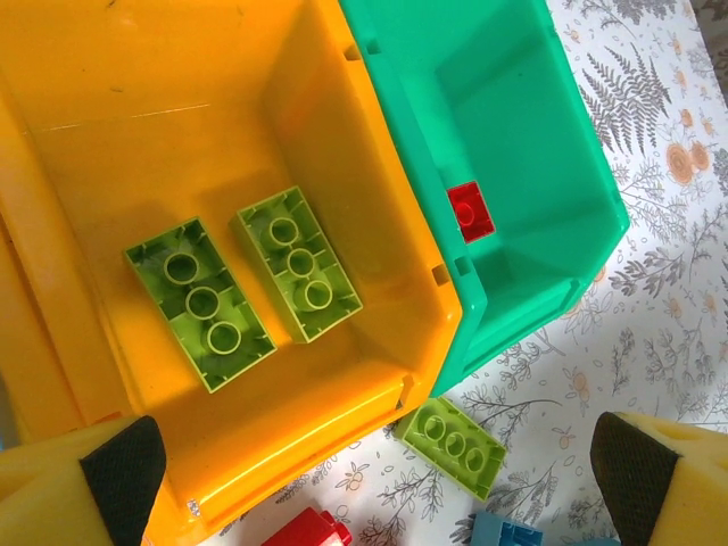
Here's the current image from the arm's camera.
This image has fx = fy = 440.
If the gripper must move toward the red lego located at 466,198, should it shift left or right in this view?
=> right
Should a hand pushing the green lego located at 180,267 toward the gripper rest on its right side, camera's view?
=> no
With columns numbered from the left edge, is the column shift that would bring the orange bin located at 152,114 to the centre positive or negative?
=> positive
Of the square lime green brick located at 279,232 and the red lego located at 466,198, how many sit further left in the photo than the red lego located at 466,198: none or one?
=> one
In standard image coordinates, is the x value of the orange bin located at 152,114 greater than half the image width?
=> no
